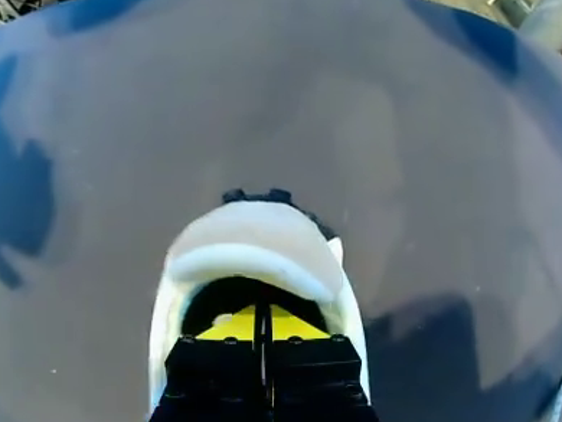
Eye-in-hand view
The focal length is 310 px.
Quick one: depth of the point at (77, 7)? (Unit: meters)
Around 0.244m.
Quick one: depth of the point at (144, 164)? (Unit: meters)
Around 0.206m.
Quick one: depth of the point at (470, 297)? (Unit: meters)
Around 0.186m.
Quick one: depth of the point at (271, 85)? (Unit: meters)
Around 0.216m.
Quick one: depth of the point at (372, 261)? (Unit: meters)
Around 0.193m.
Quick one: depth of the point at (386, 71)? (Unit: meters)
Around 0.218m.
